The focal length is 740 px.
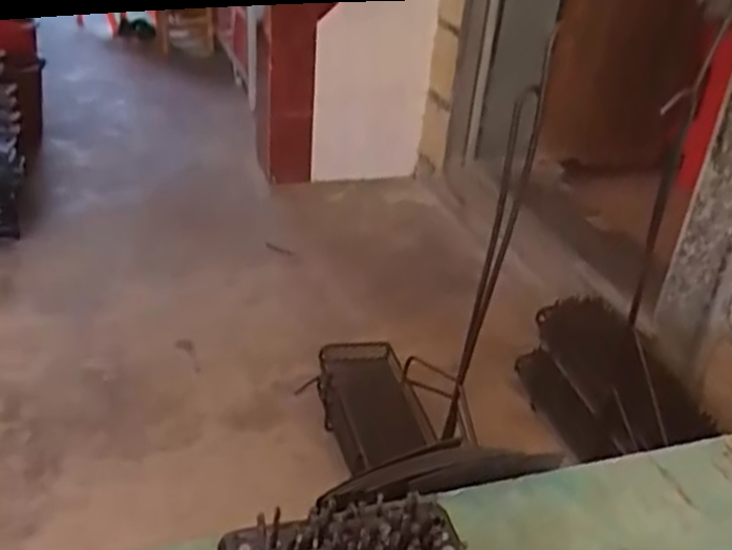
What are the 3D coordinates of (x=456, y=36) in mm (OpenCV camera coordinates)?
(307, -807, 2504)

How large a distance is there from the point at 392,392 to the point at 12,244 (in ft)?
3.688

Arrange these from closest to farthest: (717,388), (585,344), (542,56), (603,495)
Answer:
(603,495)
(717,388)
(585,344)
(542,56)

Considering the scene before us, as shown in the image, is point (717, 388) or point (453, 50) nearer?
point (717, 388)

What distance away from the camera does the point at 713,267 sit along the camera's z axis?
142.6 centimetres

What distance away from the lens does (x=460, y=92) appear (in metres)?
2.598

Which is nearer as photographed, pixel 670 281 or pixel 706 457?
pixel 706 457

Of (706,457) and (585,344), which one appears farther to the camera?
(585,344)

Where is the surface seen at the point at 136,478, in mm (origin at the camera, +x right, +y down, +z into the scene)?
(-442, 391, 1427)

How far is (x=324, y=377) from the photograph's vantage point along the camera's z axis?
4.983 feet

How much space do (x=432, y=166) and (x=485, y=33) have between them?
19.85 inches

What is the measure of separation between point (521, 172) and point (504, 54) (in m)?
1.464

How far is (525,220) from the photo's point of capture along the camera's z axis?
2048 millimetres

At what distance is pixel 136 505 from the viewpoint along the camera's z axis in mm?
1415

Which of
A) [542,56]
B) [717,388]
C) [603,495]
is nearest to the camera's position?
[603,495]

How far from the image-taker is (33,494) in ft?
4.304

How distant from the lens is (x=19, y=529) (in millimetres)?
1304

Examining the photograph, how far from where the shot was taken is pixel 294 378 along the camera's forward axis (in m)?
1.570

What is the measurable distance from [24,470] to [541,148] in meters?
1.885

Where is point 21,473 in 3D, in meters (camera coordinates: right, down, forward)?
(-0.624, 0.360, 1.340)

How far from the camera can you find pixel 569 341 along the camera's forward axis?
1.564 meters

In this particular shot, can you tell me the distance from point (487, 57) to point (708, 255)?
1275 mm

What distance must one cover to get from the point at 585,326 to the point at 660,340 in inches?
6.29
